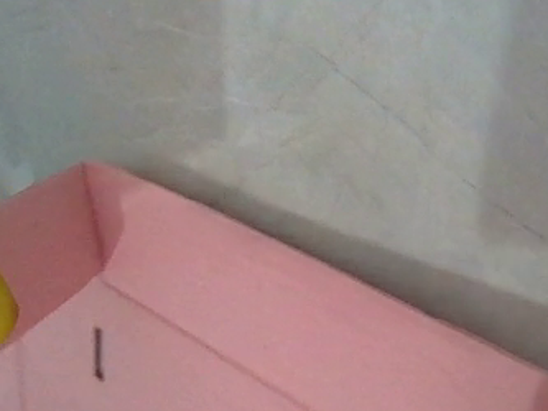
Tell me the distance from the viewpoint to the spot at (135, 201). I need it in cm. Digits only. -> 17.8
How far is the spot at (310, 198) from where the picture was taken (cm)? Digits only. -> 14.4
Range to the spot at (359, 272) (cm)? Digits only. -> 13.7
